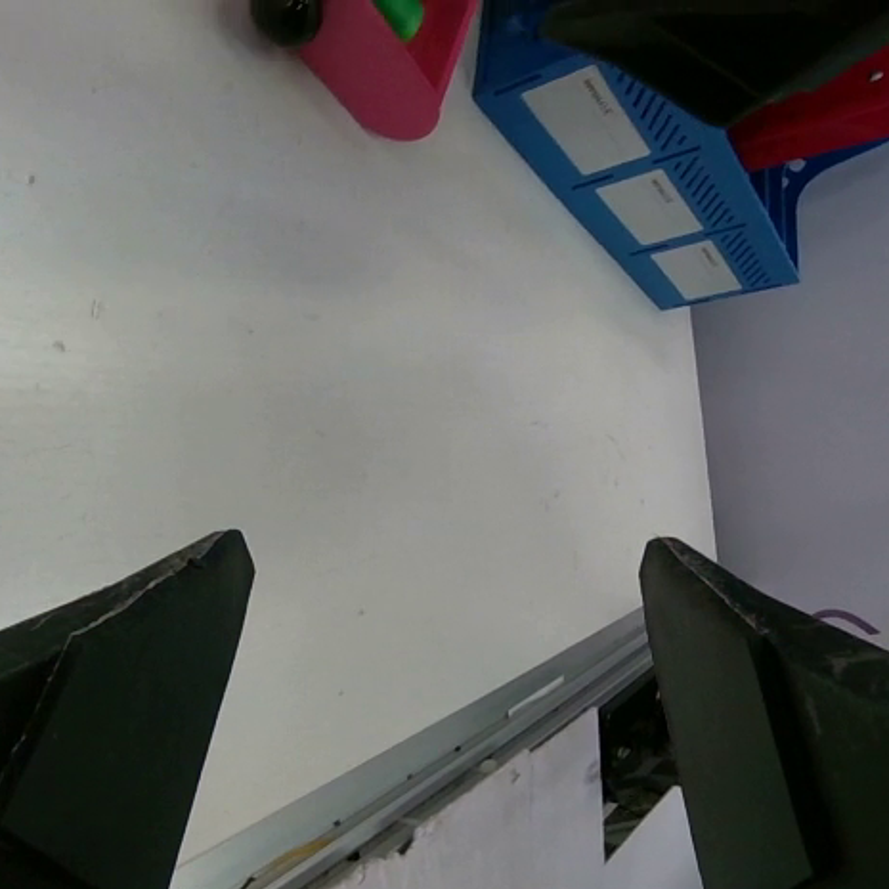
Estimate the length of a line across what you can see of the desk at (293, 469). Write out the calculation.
Real size ≈ 33.1 cm
Edges: (293, 62), (293, 798)
Apparent size = 798 - 62 = 736 px
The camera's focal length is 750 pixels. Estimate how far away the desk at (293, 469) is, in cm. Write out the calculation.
Depth = focal length × real size / apparent size = 750 × 33.1 / 736 = 33.7 cm
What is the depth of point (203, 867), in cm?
28.5
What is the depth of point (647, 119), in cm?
47.0
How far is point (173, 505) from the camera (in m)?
0.28
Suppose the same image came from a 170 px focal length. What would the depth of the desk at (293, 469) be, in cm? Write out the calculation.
Depth = focal length × real size / apparent size = 170 × 33.1 / 736 = 7.6 cm
